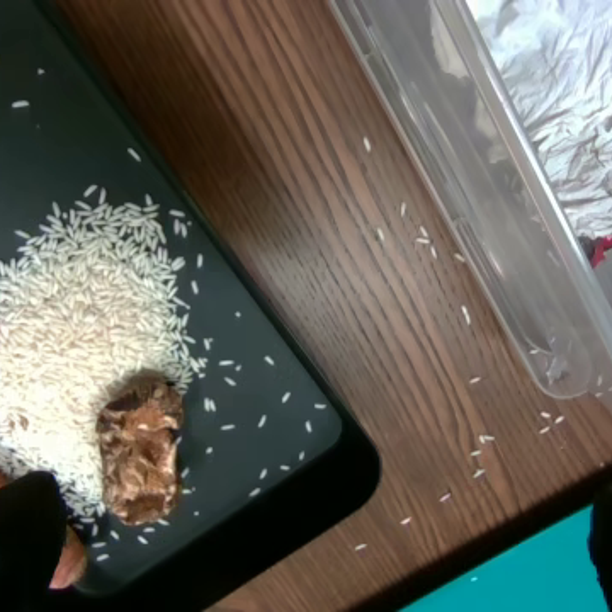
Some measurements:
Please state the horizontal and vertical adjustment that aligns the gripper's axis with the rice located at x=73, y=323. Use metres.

left 0.113m / down 0.041m

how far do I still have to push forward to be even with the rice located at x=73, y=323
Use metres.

0.144m

